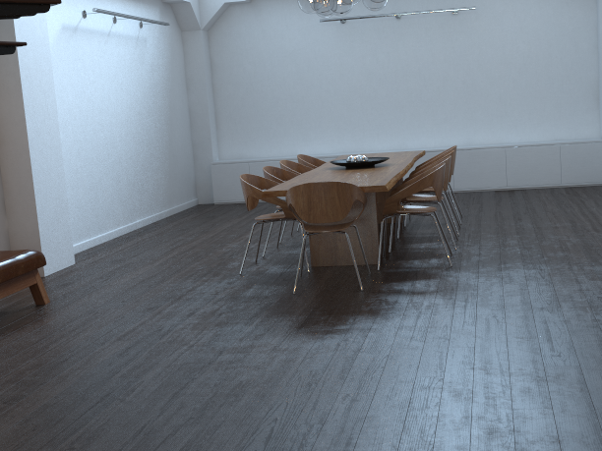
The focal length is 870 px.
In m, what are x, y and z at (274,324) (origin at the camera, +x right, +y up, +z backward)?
(-0.17, -0.65, -5.69)

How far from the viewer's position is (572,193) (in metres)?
11.2

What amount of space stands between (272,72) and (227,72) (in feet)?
2.27

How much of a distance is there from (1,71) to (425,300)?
4392 millimetres

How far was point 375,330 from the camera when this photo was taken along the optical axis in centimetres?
535

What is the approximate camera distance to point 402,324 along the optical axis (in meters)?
5.43

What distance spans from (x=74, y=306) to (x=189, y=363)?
2076 millimetres

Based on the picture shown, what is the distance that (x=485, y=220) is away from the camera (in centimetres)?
943

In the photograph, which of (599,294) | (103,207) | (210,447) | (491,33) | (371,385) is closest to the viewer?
(210,447)

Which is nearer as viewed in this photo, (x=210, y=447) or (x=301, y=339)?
(x=210, y=447)

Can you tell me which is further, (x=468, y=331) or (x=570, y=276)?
(x=570, y=276)

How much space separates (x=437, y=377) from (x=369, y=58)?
29.1 feet

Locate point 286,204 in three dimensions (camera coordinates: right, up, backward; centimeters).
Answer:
(-12, 17, -726)

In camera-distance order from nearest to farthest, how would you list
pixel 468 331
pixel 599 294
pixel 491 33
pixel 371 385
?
pixel 371 385 → pixel 468 331 → pixel 599 294 → pixel 491 33

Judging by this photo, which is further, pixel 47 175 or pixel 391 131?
pixel 391 131

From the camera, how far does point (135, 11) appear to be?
36.7ft

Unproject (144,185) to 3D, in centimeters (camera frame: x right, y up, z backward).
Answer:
(-199, 51, -1123)

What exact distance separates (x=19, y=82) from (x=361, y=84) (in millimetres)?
5947

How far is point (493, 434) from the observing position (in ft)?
11.8

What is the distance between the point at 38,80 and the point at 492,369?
5454 mm

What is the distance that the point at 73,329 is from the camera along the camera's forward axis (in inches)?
237

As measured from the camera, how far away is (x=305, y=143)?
13013mm

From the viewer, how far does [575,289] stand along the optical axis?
5.98 metres
